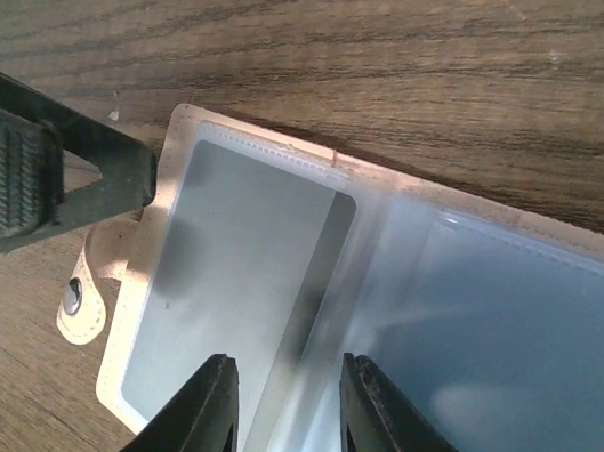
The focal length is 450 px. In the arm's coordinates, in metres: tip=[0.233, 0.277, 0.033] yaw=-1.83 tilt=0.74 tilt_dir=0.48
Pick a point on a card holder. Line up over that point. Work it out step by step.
Card holder: at (280, 252)
Spot straight below the gripper: (318, 369)
Error right in the picture ≈ -0.011 m
Error up in the picture ≈ 0.028 m
Picture right, in the arm's axes = (cos(yaw), sin(yaw)) = (cos(-1.83), sin(-1.83)) = (-0.256, -0.967)
Picture up, in the arm's axes = (-sin(yaw), cos(yaw)) = (0.967, -0.256)
Move = error right * picture right + error up * picture up = -0.011 * (-0.256, -0.967) + 0.028 * (0.967, -0.256) = (0.030, 0.003) m
Goal = tip + move = (0.233, 0.277) + (0.030, 0.003) = (0.263, 0.280) m
Length of the move = sqrt(0.030^2 + 0.003^2) = 0.030 m
Lined up to begin with (within 0.02 m)? 0.030 >= 0.02, so no
